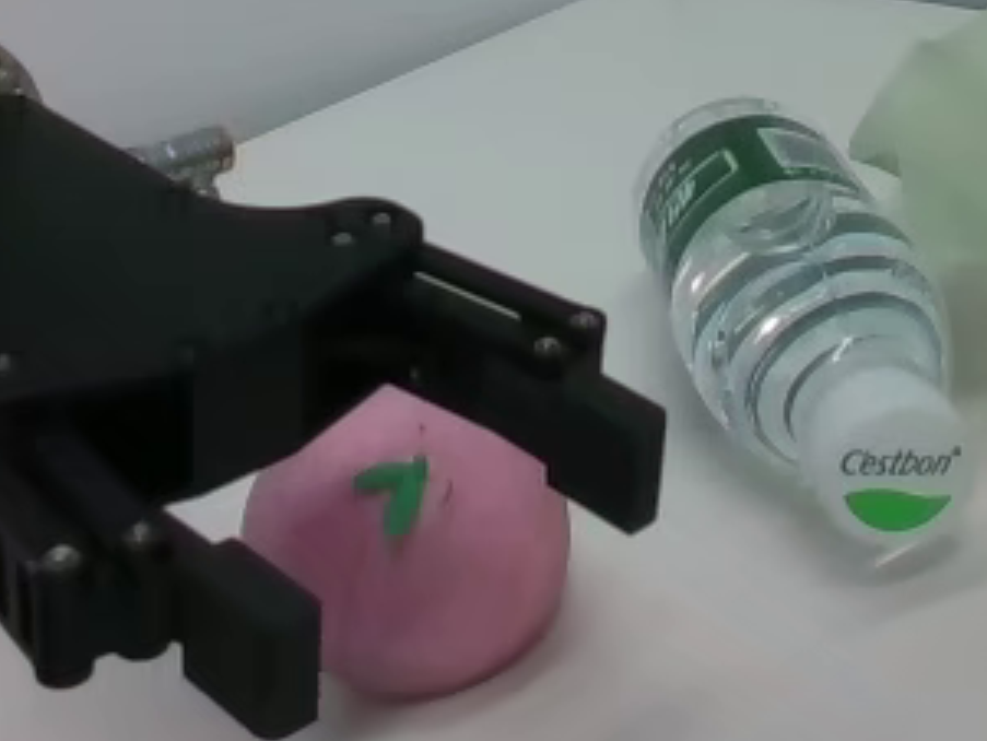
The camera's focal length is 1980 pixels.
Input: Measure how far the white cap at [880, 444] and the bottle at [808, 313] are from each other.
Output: 4.2 cm.
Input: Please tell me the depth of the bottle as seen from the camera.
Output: 41.7 cm.
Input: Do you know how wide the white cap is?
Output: 3.1 cm.
